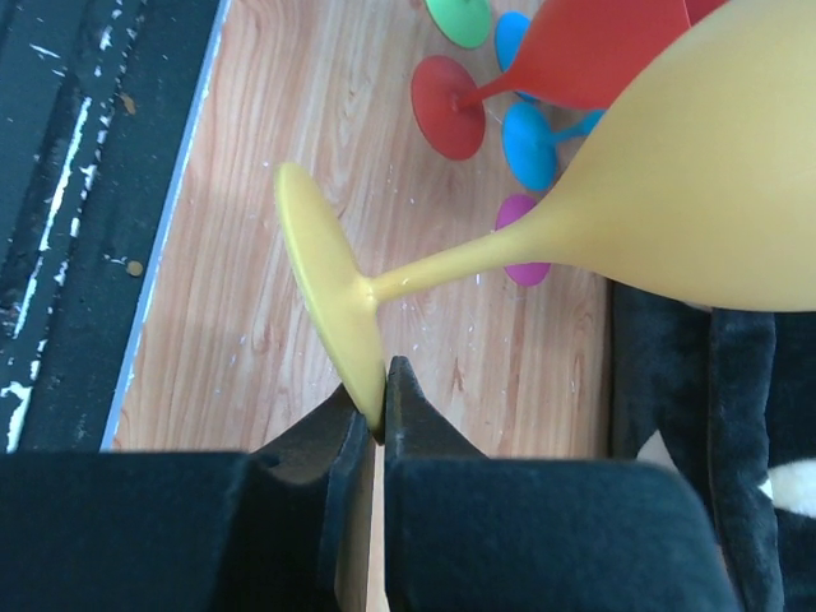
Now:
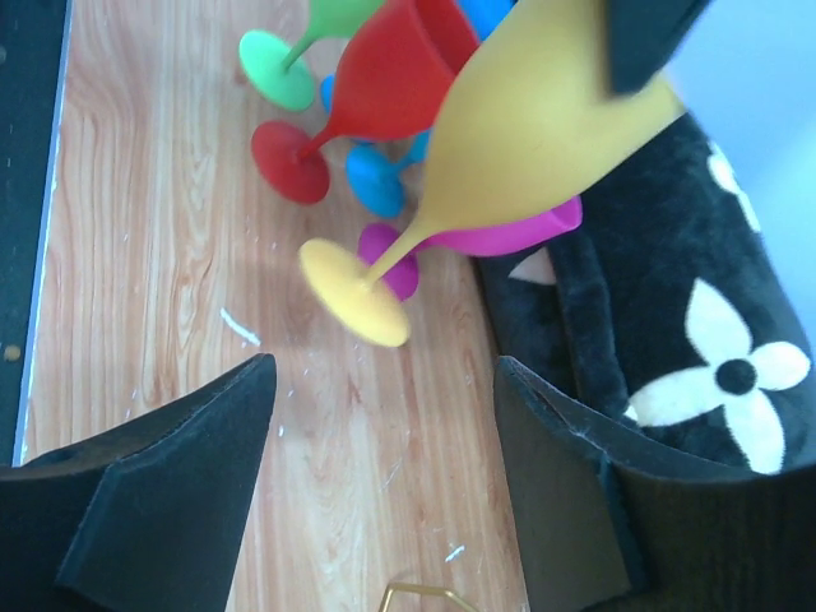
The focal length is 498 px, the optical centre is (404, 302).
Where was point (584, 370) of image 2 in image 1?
[723, 424]
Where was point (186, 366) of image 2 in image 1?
[299, 319]
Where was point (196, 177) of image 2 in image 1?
[349, 108]
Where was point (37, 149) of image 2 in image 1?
[196, 47]
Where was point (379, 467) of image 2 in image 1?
hidden
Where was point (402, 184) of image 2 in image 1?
[557, 156]
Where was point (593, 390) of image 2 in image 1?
[728, 451]
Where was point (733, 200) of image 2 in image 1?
out of view
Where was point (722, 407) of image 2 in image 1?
out of view
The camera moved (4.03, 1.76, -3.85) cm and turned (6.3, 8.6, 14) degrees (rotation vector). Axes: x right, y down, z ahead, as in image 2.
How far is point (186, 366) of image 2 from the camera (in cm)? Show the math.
In image 1: (299, 319)
Lens distortion: small
With the camera's turn undone = (299, 319) rotated by (-6.3, -8.6, -14) degrees = (231, 412)
Shift in y = 412 - 366 = 46 px
Pixels from centre = 412 - 302 = 110 px
Depth = (focal length * move down - pixels from centre * move ahead) / shift = (498 * 1.76 - 110 * (-3.85)) / 46 = (876.48 - (-423.5)) / 46 = 1299.98 / 46 = 28.3 cm
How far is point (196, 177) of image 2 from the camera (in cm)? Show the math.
In image 1: (349, 108)
Lens distortion: small
With the camera's turn undone = (349, 108) rotated by (-6.3, -8.6, -14) degrees = (236, 191)
Shift in x = 236 - 196 = 40 px
Pixels from centre = 236 - 404 = -168 px
Depth = (focal length * move right - pixels from centre * move ahead) / shift = (498 * 4.03 - (-168) * (-3.85)) / 40 = (2006.94 - 646.8) / 40 = 1360.14 / 40 = 34.0 cm
